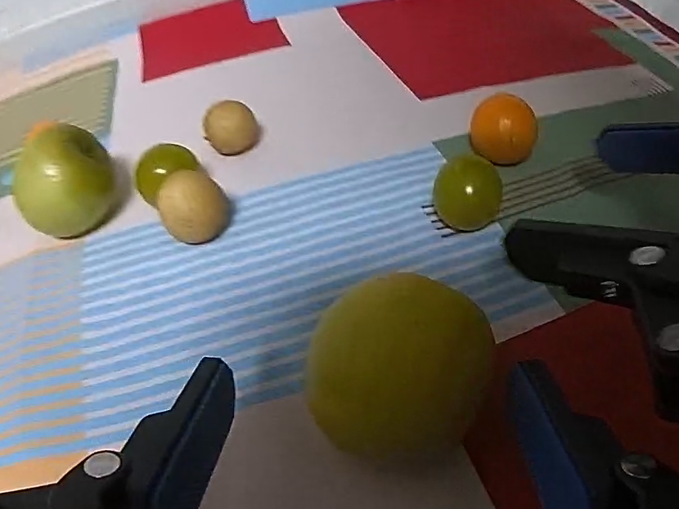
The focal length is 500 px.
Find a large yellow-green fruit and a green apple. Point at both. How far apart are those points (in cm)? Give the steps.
Large yellow-green fruit: at (398, 365), depth ≈ 10.9 cm
Green apple: at (65, 191), depth ≈ 17.8 cm
Offset in the image plane ≈ 13.9 cm
Depth offset = 17.8 - 10.9 = 6.9 cm
Distance = sqrt(offset in the image plane^2 + depth offset^2) = sqrt(13.9^2 + 6.9^2) = 15.5 cm
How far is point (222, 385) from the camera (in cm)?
10.7
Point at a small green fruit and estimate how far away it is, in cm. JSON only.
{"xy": [165, 168], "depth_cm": 19.8}
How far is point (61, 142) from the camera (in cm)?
18.0
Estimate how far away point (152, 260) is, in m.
0.19
